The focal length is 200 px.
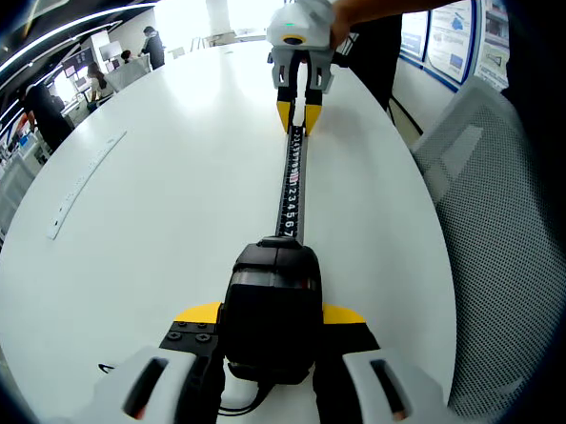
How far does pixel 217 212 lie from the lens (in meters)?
0.200

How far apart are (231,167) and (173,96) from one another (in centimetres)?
40.6

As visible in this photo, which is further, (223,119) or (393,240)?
(223,119)

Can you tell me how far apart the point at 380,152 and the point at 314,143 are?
9.9cm

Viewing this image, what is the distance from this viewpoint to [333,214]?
199 mm

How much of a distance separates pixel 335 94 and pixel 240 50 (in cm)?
90.4

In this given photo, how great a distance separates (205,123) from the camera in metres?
0.314

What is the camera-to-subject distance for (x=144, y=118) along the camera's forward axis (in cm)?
36.7

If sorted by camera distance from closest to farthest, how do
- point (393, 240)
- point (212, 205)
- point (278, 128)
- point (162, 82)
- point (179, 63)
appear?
1. point (393, 240)
2. point (212, 205)
3. point (278, 128)
4. point (162, 82)
5. point (179, 63)

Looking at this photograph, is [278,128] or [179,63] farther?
[179,63]

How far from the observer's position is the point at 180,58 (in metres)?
1.015

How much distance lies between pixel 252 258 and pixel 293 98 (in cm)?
24.7

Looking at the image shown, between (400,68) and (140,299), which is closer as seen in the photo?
(140,299)

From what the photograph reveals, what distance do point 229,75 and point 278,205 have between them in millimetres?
542

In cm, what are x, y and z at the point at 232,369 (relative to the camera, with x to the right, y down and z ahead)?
(-2.5, 7.9, 7.6)

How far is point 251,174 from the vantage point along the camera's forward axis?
23.2cm

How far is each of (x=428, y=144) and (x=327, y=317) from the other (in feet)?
0.976

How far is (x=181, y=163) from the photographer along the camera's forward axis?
24.9 cm

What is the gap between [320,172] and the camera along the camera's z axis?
234mm

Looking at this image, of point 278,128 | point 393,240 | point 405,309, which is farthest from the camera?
point 278,128

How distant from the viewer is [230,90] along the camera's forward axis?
0.417 meters

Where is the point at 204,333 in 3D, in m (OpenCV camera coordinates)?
(-0.034, 0.053, 0.071)

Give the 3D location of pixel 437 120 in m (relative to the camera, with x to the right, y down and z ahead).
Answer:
(0.238, -0.140, 0.216)
